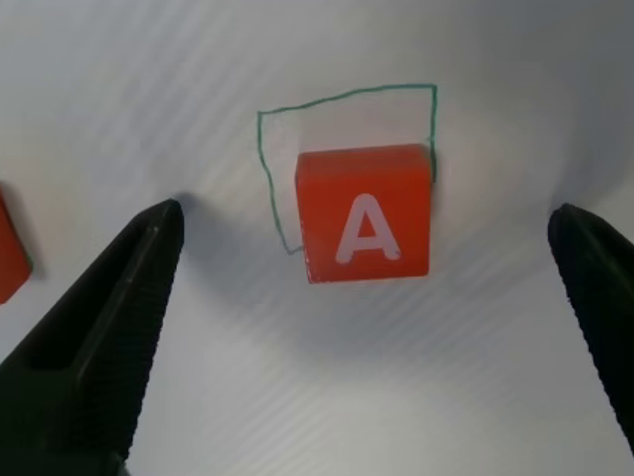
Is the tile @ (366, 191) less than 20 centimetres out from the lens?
yes
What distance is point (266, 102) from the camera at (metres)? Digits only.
0.113
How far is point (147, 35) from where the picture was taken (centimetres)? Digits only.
10.6
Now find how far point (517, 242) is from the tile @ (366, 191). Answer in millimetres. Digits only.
50
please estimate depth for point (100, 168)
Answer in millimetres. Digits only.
122
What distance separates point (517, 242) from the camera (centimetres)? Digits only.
12.9
